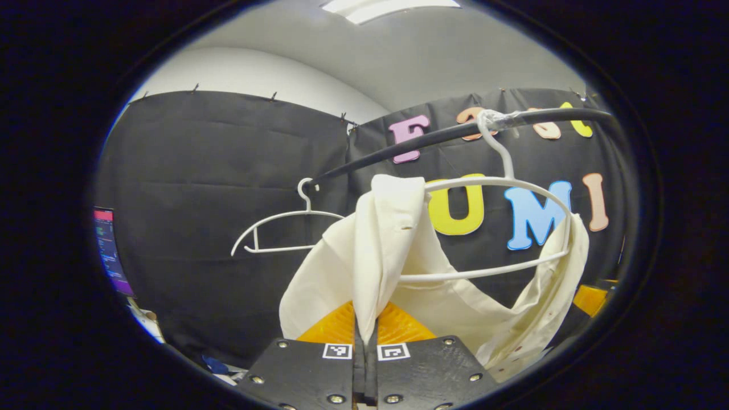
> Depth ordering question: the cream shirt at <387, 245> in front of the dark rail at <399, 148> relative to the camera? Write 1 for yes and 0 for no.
1
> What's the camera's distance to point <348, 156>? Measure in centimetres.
133.1 centimeters
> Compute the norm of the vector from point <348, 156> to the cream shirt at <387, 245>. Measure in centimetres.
131.3 centimeters
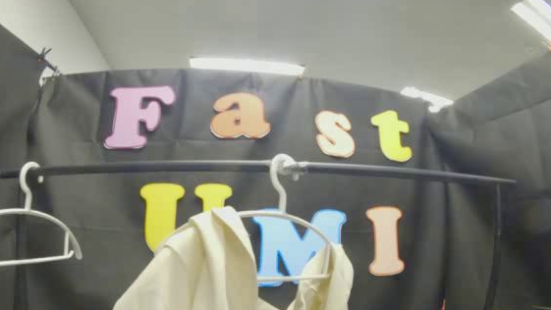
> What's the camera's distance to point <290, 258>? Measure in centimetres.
112.5 centimeters
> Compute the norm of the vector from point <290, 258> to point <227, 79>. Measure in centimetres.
90.4 centimeters
